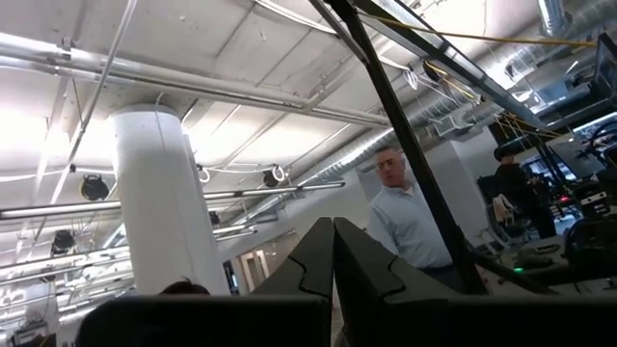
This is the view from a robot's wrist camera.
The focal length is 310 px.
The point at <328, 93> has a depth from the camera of 3.44 m.
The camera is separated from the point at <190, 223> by 2.69 m.
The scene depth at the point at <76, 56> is 1.98 m.
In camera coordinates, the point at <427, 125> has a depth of 5.07 m.
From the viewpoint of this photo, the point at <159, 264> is 2.49 m away.
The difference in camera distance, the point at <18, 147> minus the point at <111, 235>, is -2.22 m.
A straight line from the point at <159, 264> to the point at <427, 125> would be 4.35 m long.
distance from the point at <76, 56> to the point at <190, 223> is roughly 1.45 m
